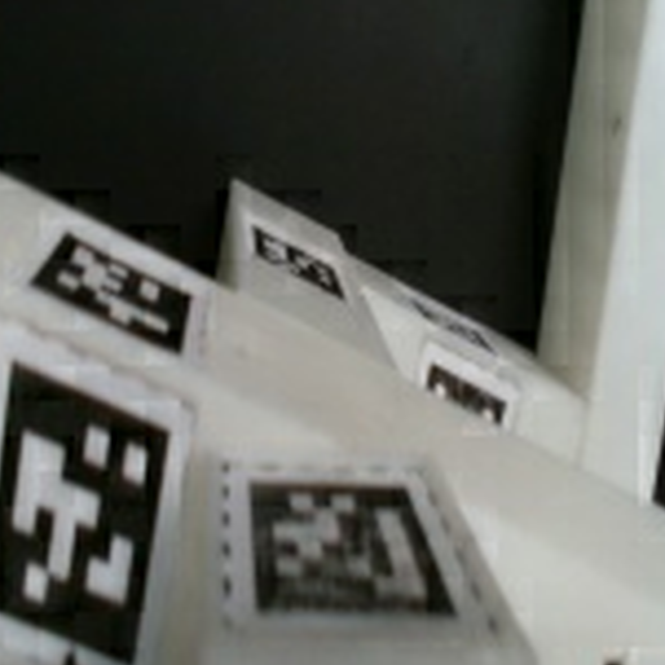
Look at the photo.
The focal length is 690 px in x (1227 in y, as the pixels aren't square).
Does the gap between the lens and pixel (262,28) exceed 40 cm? no
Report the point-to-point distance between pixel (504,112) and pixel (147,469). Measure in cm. Between pixel (504,112) and pixel (147,469), the distance is 13.3 cm.
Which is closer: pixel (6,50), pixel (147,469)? The nearer to the camera, of pixel (6,50) and pixel (147,469), is pixel (147,469).
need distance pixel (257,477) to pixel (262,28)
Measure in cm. The real-world distance between pixel (257,477) and pixel (262,28) is approximately 11.1 cm.
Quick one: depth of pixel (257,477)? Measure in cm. Pixel (257,477) appears at a camera distance of 8.1 cm.
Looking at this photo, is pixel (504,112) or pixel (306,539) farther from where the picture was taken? Comparing how far pixel (504,112) and pixel (306,539) are from the camera, the farther is pixel (504,112).
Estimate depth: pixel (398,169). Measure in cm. The distance between the lens and pixel (398,169) is 18.8 cm.
